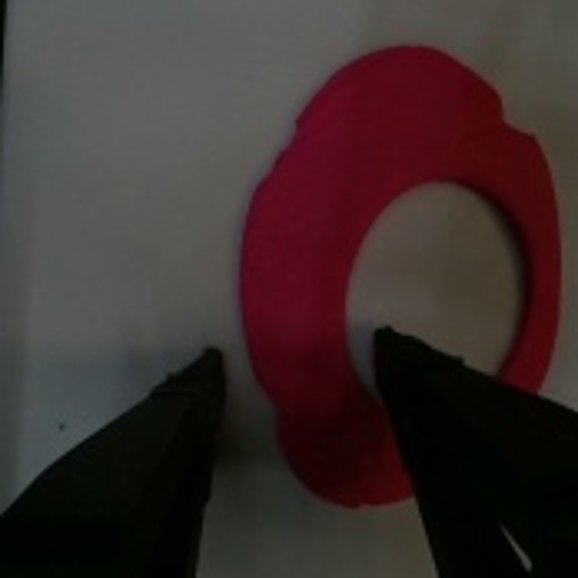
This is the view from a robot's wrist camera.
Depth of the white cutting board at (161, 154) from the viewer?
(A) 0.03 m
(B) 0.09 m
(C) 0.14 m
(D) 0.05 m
C
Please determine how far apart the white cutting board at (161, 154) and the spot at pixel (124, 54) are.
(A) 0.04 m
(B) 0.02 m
B
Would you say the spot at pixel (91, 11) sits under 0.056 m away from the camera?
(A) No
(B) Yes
A
